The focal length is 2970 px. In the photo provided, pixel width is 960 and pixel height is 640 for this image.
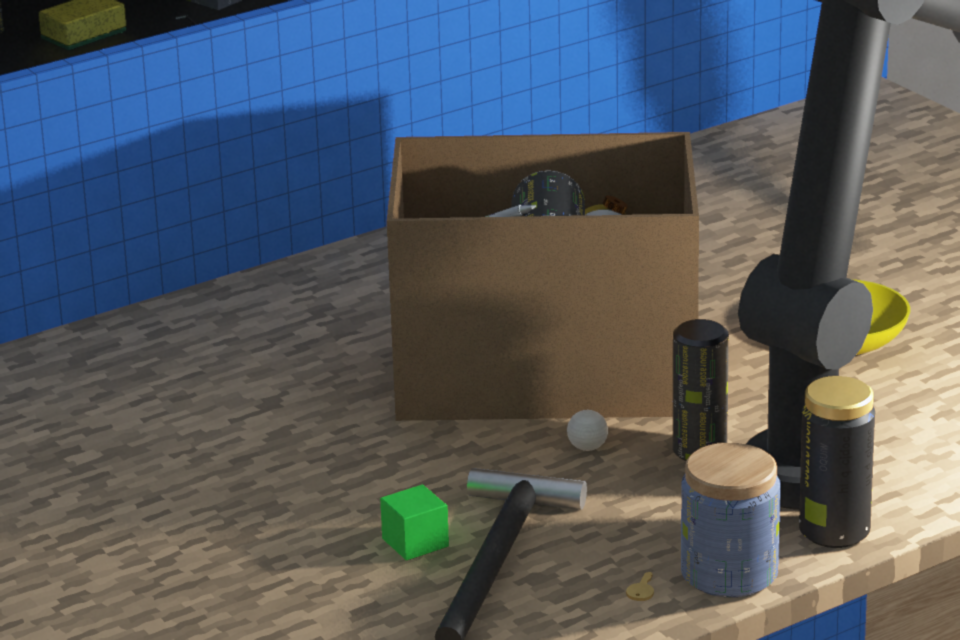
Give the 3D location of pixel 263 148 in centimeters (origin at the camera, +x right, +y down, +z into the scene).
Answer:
(-23.5, -18.6, 322.5)

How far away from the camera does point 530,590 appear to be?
8.782 ft

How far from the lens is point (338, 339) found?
311.9 centimetres

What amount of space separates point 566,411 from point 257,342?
14.40 inches

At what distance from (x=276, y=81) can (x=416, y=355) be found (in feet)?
1.41

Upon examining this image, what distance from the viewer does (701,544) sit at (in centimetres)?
263.7

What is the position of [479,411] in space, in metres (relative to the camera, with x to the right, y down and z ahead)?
(-0.001, 0.091, 2.954)

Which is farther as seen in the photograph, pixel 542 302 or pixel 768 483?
pixel 542 302

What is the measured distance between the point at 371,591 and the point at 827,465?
427 millimetres

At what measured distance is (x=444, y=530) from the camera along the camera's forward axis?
273.5 cm

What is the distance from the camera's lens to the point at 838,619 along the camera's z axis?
405.6 centimetres

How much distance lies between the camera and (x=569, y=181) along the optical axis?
9.778 feet

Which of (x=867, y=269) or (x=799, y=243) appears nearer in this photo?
(x=799, y=243)

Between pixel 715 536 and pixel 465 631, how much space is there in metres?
0.24

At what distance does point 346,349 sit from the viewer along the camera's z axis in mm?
3099

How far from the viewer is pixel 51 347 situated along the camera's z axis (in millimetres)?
3120

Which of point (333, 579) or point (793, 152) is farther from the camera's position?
point (793, 152)
